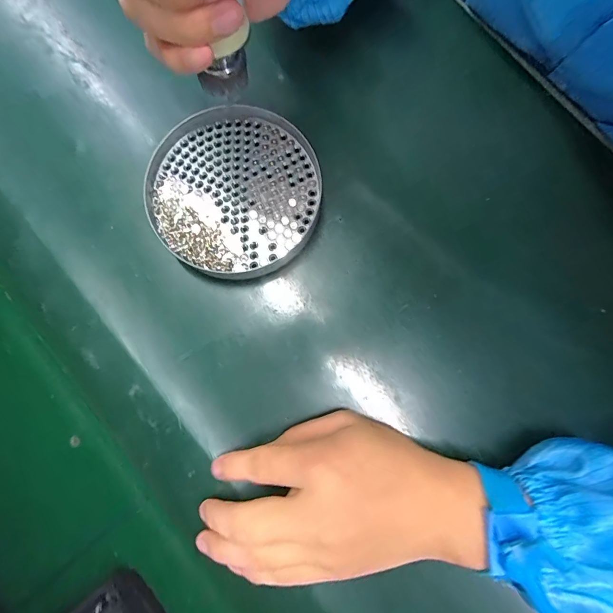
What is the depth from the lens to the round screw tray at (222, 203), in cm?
25.9
